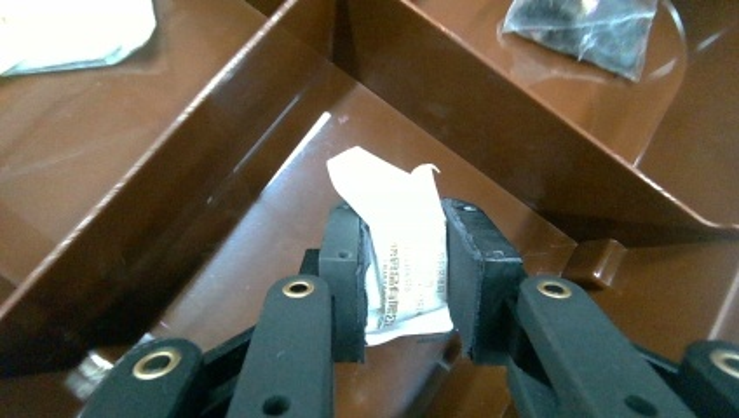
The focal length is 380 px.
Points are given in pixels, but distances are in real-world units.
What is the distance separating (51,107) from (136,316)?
75mm

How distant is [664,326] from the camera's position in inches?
3.60

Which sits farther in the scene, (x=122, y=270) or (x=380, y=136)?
(x=380, y=136)

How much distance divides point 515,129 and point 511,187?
3.2 centimetres

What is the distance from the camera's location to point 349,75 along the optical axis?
0.455 feet

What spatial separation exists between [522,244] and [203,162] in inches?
4.34

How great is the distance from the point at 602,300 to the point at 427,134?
79 millimetres

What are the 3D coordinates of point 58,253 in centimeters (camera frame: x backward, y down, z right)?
(-7.4, 0.9, -6.2)

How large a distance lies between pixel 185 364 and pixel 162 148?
4.9 centimetres

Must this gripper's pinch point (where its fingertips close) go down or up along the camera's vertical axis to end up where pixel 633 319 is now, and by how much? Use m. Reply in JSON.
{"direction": "down", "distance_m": 0.023}

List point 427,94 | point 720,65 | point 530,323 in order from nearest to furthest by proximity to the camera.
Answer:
1. point 530,323
2. point 427,94
3. point 720,65

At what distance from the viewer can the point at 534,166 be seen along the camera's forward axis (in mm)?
118

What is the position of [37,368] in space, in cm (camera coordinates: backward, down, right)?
(-9.3, 4.0, -8.2)

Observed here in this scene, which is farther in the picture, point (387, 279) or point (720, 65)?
point (720, 65)

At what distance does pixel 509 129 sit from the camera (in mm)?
111

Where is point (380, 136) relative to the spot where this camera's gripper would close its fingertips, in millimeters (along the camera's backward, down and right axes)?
(-25, -33, -6)

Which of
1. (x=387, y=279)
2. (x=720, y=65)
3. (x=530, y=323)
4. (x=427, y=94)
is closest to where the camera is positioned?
(x=530, y=323)

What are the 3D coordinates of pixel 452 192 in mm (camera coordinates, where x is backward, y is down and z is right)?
(-138, -6, 31)

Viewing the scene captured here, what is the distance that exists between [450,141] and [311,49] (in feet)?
0.187

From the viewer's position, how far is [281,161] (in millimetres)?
131

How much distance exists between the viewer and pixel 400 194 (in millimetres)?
96

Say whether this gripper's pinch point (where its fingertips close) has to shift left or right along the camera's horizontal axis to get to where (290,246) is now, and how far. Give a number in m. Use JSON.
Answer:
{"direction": "left", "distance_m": 0.037}

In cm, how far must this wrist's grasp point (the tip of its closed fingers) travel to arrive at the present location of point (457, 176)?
3.9

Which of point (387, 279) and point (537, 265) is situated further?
point (537, 265)

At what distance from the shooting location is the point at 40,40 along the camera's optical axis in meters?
0.120

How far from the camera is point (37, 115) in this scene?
12.3cm

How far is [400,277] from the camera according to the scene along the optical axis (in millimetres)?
92
